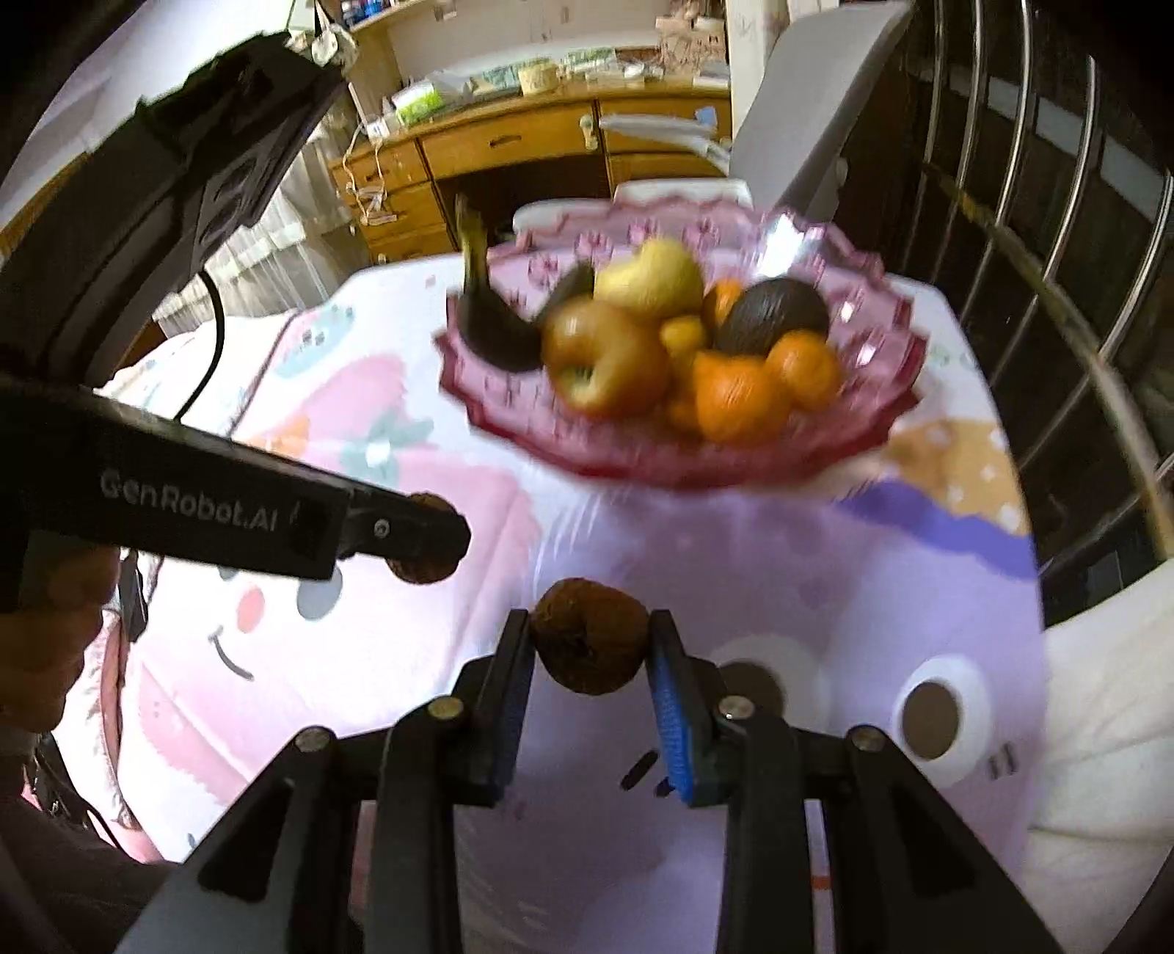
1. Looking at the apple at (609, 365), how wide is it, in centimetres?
6.6 centimetres
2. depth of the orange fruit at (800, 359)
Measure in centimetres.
19.2 centimetres
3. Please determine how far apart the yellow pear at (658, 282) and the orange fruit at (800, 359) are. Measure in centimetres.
9.9 centimetres
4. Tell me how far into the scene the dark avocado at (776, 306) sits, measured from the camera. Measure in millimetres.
214 millimetres
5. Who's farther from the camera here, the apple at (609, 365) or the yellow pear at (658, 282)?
The yellow pear
